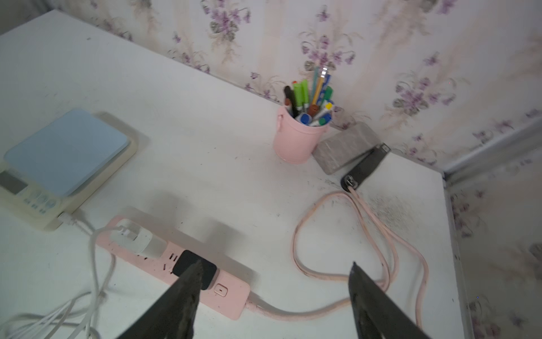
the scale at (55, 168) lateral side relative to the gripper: left
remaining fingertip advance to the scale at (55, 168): 7.8 in
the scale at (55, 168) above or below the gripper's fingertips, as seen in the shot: above
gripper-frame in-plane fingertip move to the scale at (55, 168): left by 13.4 in / down by 1.8 in
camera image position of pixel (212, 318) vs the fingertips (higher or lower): lower
